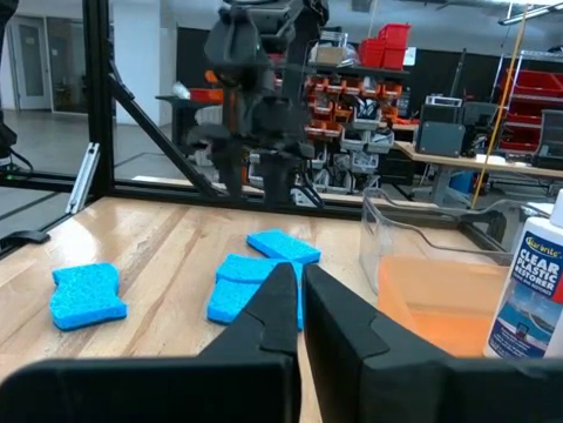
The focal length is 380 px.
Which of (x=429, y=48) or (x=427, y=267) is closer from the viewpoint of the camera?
(x=427, y=267)

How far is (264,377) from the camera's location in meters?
0.035

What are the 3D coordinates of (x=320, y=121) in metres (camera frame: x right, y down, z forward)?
(0.218, -0.507, 2.170)

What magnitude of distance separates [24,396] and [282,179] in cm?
50.5

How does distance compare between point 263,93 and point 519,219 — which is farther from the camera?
point 519,219

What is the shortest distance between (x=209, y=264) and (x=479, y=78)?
4.033 m

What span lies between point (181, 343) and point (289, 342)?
32.6 centimetres

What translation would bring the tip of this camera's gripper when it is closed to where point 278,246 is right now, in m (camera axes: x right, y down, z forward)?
(-0.010, 0.033, 0.469)

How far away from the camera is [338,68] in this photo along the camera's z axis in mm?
2012

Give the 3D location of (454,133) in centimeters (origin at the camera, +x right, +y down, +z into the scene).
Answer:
(101.5, -46.0, 229.4)

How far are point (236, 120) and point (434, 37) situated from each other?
13.082 ft

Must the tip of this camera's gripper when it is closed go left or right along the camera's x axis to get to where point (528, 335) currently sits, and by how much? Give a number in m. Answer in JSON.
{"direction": "right", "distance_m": 0.178}

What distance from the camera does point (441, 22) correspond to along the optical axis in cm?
375.0

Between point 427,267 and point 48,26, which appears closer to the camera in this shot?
point 427,267

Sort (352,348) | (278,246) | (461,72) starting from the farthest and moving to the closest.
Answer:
(461,72) > (278,246) > (352,348)

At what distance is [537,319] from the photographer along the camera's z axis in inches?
11.15

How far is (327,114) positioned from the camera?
2149 mm

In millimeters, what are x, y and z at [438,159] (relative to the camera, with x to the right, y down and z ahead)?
(891, -298, 2222)

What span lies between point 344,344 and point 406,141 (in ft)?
8.858

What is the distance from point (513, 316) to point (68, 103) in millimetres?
5003

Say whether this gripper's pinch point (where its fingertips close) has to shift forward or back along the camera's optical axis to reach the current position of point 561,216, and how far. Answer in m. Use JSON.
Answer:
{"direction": "forward", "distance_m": 0.170}

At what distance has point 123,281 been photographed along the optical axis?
453mm

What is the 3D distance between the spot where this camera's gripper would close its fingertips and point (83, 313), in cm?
32.5

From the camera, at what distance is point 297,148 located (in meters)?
0.519

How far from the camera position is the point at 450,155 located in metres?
2.341

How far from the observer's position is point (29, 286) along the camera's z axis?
0.415 m

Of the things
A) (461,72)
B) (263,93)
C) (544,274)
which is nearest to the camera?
(544,274)
